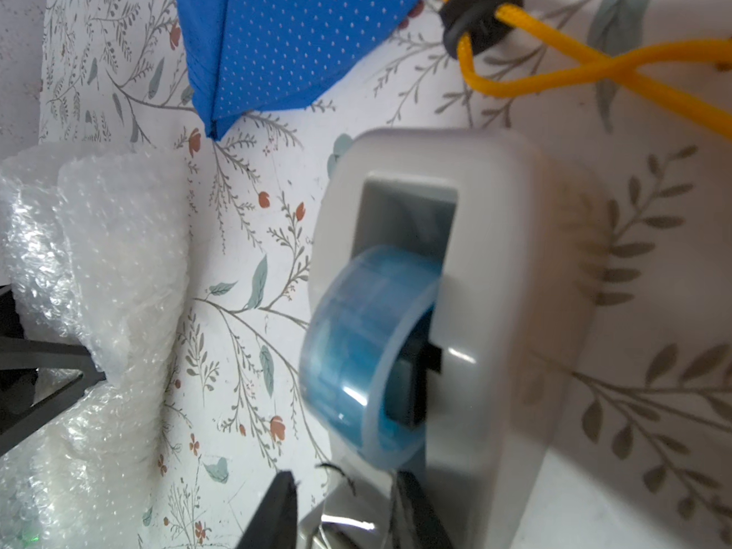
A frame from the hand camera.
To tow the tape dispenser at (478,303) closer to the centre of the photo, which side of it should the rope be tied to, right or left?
left

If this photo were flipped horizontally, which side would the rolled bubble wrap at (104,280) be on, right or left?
right

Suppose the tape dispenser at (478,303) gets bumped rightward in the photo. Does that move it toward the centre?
no

